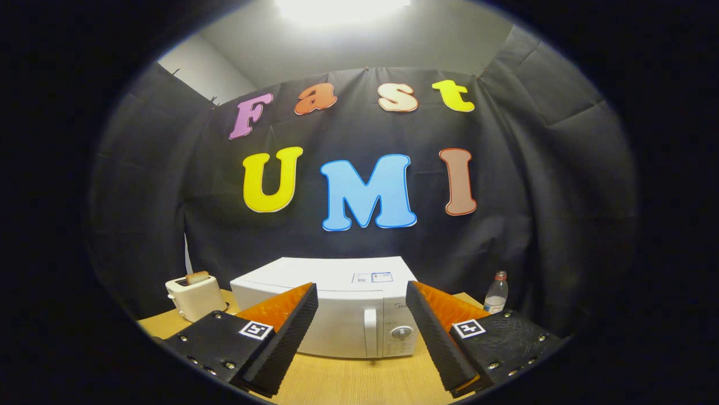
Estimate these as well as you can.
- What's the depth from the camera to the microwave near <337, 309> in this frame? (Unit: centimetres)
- 25.9 cm.
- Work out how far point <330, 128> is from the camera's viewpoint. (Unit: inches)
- 28.5 in.
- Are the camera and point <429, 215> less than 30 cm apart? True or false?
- False.
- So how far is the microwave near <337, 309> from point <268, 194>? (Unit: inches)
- 23.7 in.
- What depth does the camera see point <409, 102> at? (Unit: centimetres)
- 70.8 cm.
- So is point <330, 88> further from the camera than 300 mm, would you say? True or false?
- True.
